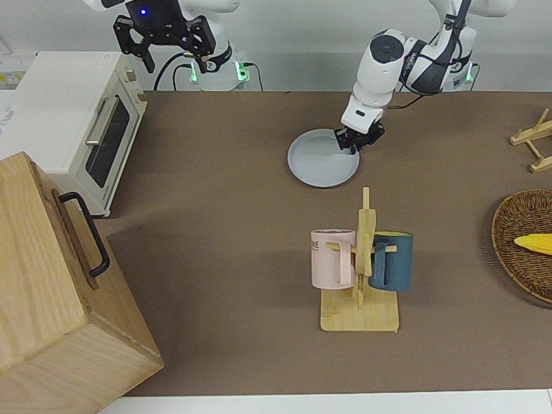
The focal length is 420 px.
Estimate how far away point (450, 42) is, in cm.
87.8
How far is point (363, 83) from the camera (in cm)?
87.8
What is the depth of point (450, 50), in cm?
88.1
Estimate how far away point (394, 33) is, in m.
0.91
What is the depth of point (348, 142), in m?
1.08
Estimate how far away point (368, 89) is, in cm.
87.8
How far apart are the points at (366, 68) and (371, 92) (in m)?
0.05
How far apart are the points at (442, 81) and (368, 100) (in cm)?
16.4
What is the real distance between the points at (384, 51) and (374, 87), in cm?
7.7
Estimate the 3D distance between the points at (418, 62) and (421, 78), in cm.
3.5
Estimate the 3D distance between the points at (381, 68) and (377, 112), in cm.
11.9
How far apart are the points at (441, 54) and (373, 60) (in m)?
0.16
